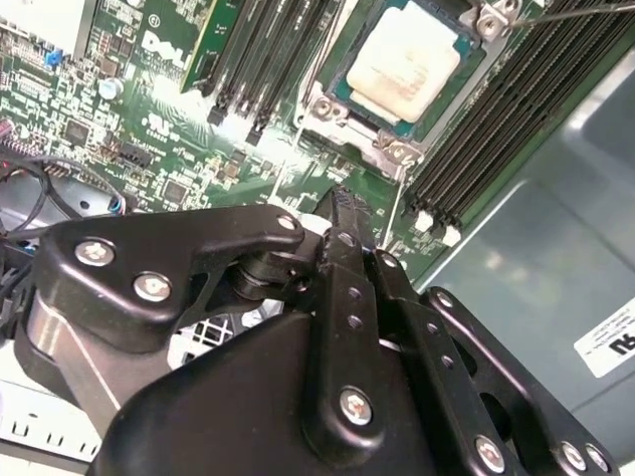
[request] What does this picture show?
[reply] A black robotic gripper is held over the inside of an open computer.
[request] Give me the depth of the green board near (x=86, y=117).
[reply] Depth: 8.1 inches.
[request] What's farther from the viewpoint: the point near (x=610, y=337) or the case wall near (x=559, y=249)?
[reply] The case wall is the more distant one.
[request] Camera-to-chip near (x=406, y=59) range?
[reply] The camera is 7.2 inches from the chip near (x=406, y=59).
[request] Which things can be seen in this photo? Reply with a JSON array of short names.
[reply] ["robot gripper", "circuit board", "processor", "memory slots", "cables", "metal case", "white label", "screws"]
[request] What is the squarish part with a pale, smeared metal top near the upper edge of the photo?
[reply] A computer processor (CPU)
